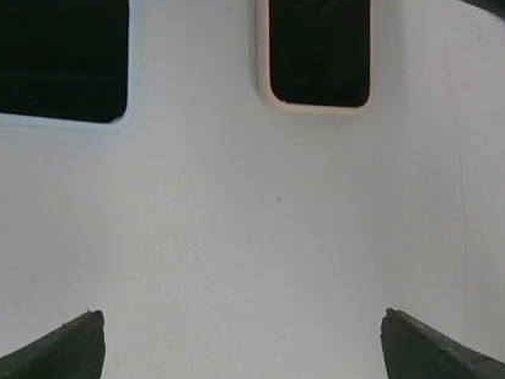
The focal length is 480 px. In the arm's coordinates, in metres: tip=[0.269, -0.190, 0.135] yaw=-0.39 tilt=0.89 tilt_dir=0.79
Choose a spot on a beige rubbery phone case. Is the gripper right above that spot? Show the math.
Beige rubbery phone case: pixel (262, 22)
Spot straight below the gripper: (145, 278)
Error right in the picture ≈ 0.068 m
Error up in the picture ≈ 0.144 m
Picture right, in the arm's axes = (cos(yaw), sin(yaw)) = (cos(-0.39), sin(-0.39)) = (0.925, -0.380)
Picture up, in the arm's axes = (-sin(yaw), cos(yaw)) = (0.380, 0.925)
Move = error right × picture right + error up × picture up = 0.068 × (0.925, -0.380) + 0.144 × (0.380, 0.925) = (0.118, 0.107) m
Goal = tip + move = (0.269, -0.190) + (0.118, 0.107) = (0.387, -0.083) m
Distance to move = √(0.118² + 0.107²) = 0.159 m
Lined up (within 0.02 m)? 0.159 ≥ 0.02, so no
